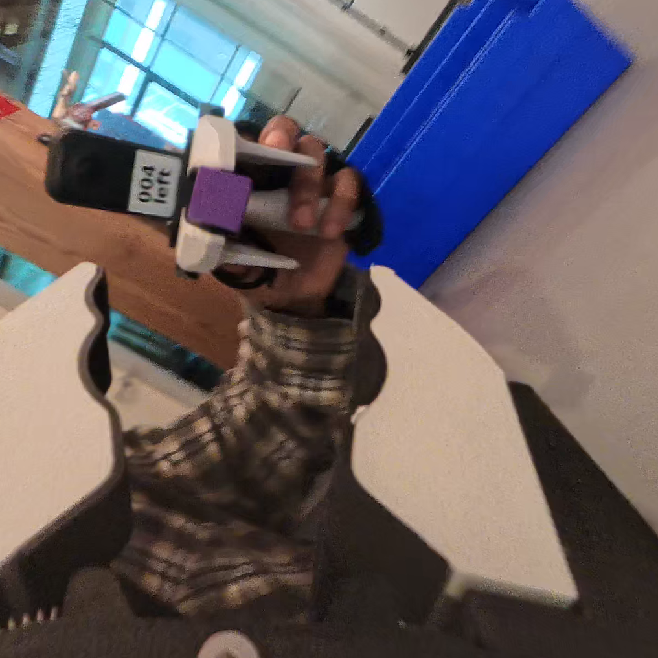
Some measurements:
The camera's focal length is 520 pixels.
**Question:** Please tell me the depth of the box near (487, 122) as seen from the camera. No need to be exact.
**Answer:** 46 cm.

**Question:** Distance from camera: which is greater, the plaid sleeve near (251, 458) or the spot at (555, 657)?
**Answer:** The plaid sleeve near (251, 458).

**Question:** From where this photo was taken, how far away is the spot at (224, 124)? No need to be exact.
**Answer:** 22 cm.

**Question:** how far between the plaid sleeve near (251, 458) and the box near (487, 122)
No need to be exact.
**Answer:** 35 cm.

